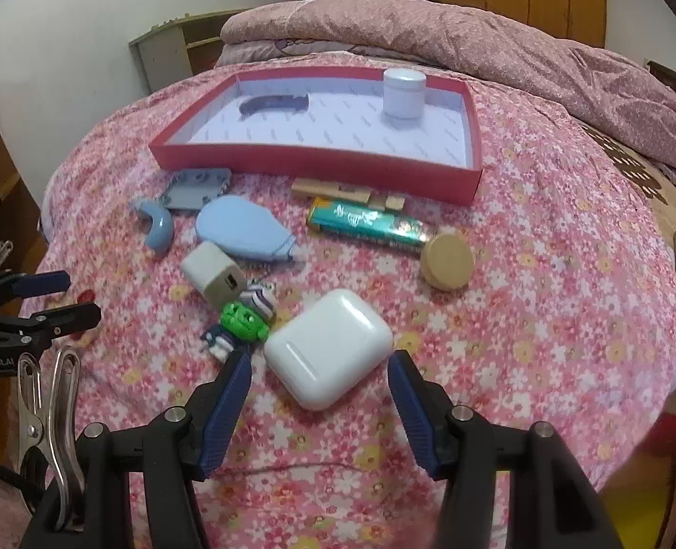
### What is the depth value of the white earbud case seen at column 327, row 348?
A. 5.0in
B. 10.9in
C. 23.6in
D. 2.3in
A

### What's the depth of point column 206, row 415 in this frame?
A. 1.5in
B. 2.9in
B

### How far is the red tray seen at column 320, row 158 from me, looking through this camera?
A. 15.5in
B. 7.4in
B

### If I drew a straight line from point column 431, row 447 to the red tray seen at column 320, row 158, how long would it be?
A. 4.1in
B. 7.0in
B

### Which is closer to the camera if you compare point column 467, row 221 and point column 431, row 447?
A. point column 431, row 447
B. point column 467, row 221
A

